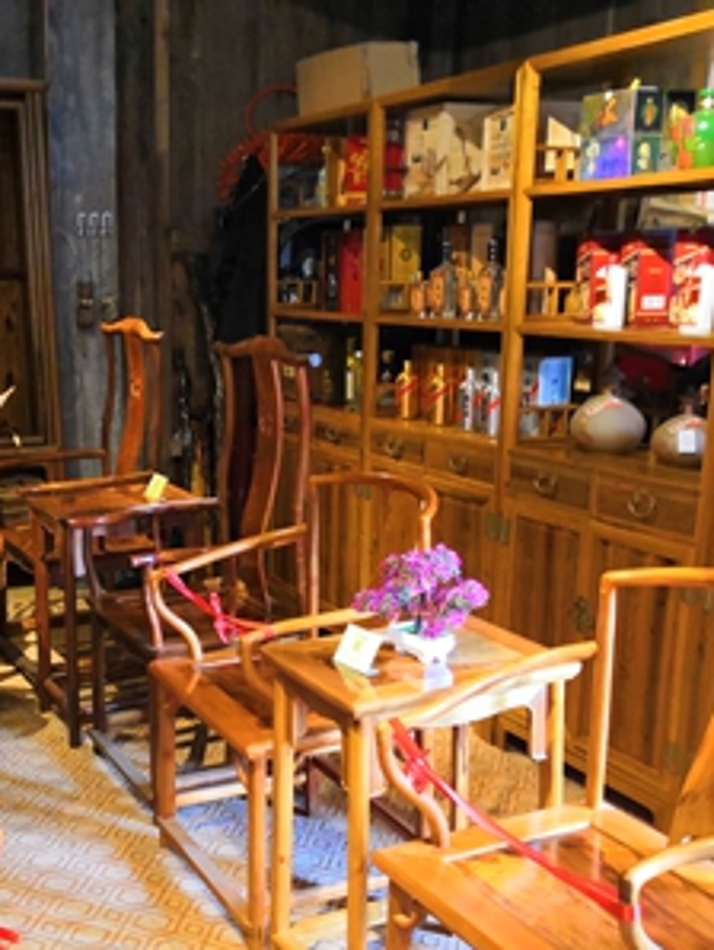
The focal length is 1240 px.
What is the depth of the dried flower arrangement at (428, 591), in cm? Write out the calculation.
Endpoints: (371, 614), (448, 546)
Real span: about 20.4 cm
Span in pixels = sqrt((448 - 371)^2 + (614 - 546)^2) = 103 px
Depth = focal length * real span / span in pixels = 1240 * 20.4 / 103 = 245.6 cm
